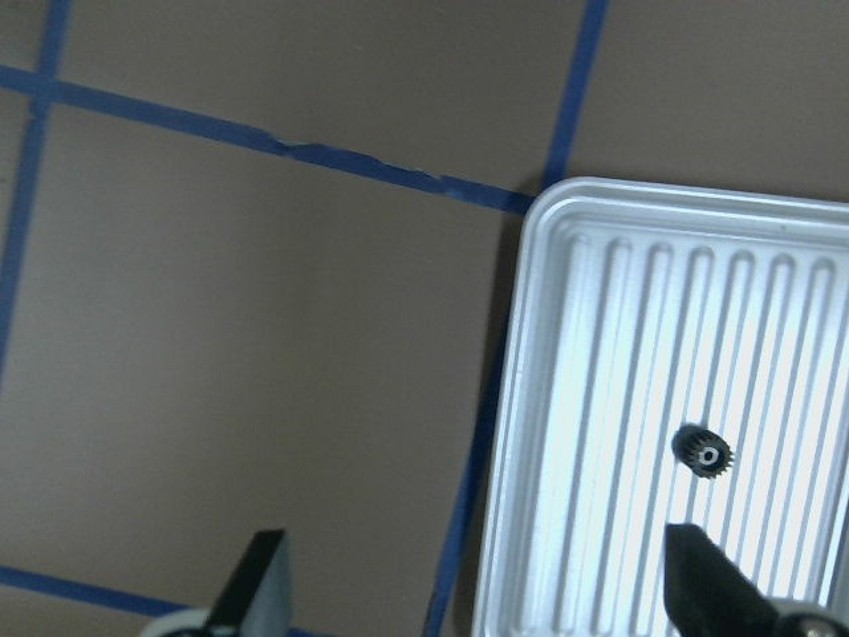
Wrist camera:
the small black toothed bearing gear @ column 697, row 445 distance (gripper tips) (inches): 7
